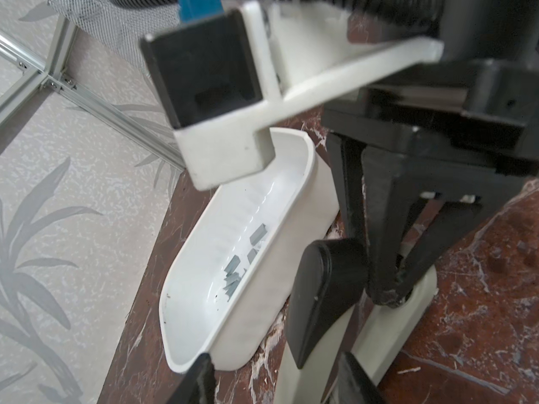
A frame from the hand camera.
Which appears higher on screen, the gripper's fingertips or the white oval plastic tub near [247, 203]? In the image, the white oval plastic tub near [247, 203] appears higher than the gripper's fingertips.
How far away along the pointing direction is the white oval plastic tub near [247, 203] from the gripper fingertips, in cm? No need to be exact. Approximately 29 cm.
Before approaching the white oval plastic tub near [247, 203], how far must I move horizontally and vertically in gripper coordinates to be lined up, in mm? You'd move 34 mm to the left and 86 mm down.
